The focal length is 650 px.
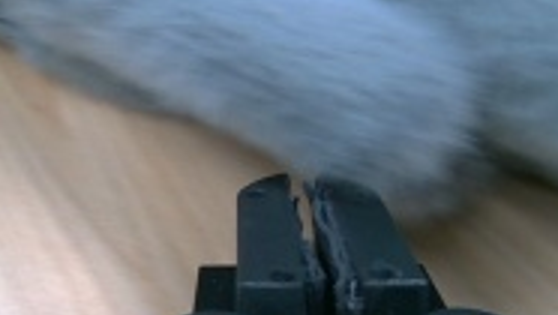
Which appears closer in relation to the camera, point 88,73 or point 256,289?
point 256,289

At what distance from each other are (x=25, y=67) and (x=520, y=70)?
0.122m

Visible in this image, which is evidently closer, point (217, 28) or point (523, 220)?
point (217, 28)

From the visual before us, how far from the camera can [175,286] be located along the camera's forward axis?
0.441 feet

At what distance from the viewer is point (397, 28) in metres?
0.108

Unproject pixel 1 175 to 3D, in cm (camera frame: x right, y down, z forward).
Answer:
(-6.6, 0.4, 15.1)

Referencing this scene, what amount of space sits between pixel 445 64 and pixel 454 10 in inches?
0.59

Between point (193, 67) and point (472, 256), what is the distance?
74 mm

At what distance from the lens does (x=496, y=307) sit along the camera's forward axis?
131 mm

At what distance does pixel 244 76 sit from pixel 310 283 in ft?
0.101

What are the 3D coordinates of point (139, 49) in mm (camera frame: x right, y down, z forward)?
(-25, -20, 118)

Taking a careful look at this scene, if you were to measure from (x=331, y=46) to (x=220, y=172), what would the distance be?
2.60 inches

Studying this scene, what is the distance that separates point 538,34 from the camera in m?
0.107

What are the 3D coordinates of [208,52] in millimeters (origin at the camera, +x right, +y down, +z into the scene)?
(-11, -16, 99)

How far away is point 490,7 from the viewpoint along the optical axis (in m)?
0.108

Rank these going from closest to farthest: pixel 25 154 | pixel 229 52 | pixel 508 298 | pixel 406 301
1. pixel 406 301
2. pixel 229 52
3. pixel 508 298
4. pixel 25 154

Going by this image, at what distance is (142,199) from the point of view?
146 mm

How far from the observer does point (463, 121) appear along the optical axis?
93mm

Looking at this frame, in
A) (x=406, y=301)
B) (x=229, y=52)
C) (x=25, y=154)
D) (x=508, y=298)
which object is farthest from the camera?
(x=25, y=154)

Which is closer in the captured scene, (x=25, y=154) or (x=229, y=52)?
(x=229, y=52)

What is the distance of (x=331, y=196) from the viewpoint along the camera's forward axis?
0.092m

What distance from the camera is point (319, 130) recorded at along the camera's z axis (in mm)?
90

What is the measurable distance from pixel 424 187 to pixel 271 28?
0.032 m
